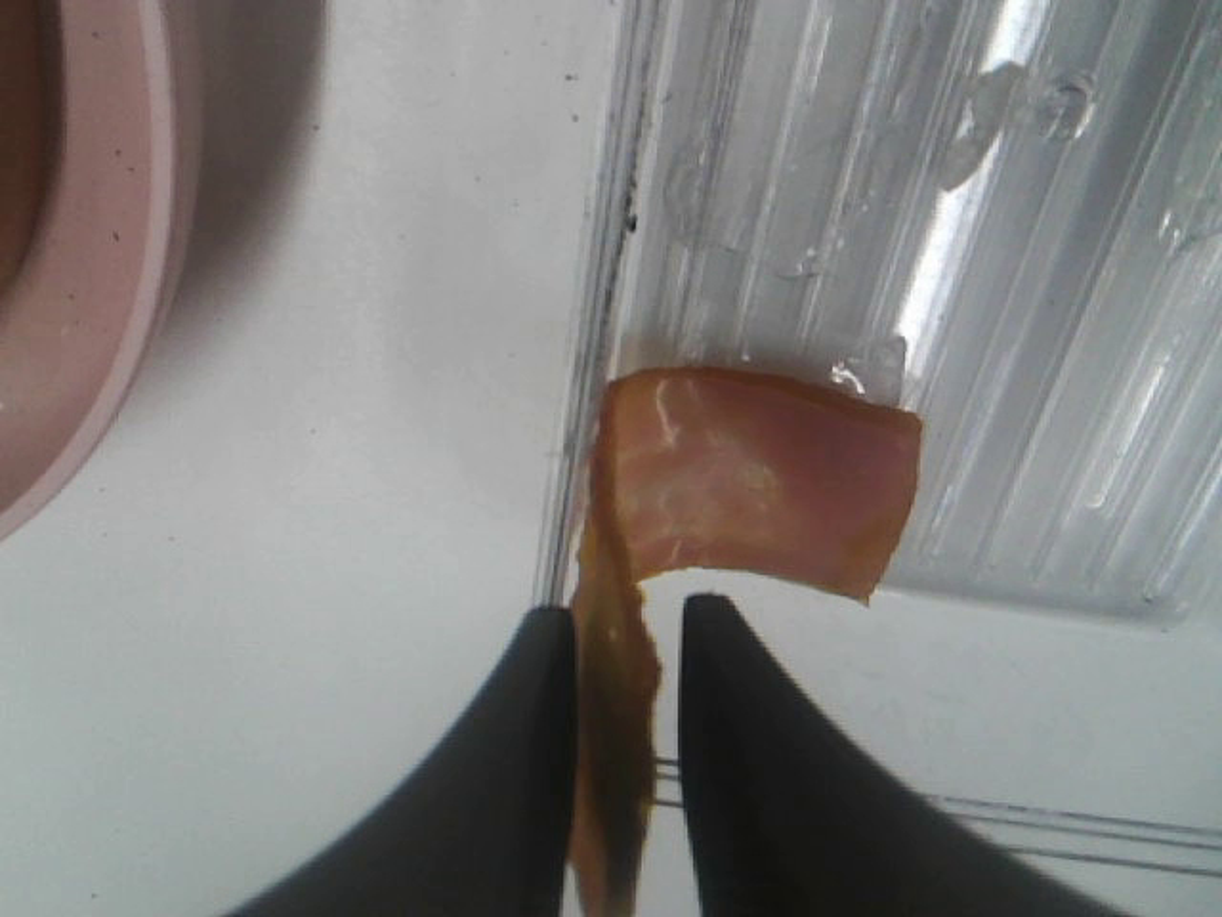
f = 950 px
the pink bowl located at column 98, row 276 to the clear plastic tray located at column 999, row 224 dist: 0.148 meters.
